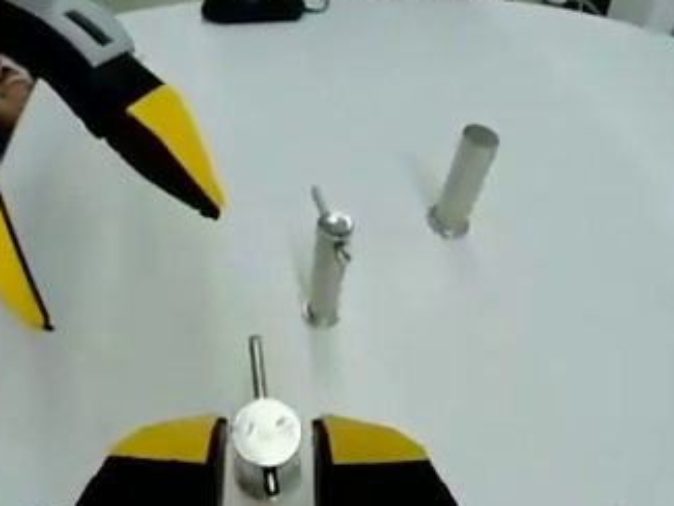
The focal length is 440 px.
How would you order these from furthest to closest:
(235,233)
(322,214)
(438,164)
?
(438,164)
(235,233)
(322,214)

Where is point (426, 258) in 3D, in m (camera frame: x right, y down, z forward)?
(0.048, 0.003, 0.234)

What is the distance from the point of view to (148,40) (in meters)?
0.37

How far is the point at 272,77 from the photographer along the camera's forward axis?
0.34 m

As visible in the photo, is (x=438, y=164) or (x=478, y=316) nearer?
(x=478, y=316)

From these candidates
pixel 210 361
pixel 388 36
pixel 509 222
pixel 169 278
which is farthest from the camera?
pixel 388 36

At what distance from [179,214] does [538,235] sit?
8.49 inches

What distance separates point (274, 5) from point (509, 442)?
1.409 ft

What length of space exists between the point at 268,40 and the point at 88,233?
0.26 meters

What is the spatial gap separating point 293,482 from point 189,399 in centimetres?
5.6

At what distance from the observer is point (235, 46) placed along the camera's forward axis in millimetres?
368

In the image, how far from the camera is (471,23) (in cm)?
46.4

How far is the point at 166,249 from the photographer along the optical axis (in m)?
0.22

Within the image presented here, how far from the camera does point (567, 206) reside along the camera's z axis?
0.28 metres

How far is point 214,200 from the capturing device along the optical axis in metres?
0.14

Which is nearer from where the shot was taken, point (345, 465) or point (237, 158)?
point (345, 465)

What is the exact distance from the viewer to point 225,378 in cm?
18.0

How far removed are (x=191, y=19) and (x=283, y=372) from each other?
1.307 ft

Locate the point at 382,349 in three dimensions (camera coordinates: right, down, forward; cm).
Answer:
(2.2, 4.4, 19.8)

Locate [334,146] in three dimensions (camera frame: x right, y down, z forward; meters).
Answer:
(0.000, -0.070, 0.285)

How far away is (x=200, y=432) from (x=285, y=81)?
29.7cm

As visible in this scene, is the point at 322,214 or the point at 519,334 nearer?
the point at 322,214

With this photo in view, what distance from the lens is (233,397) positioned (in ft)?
0.58
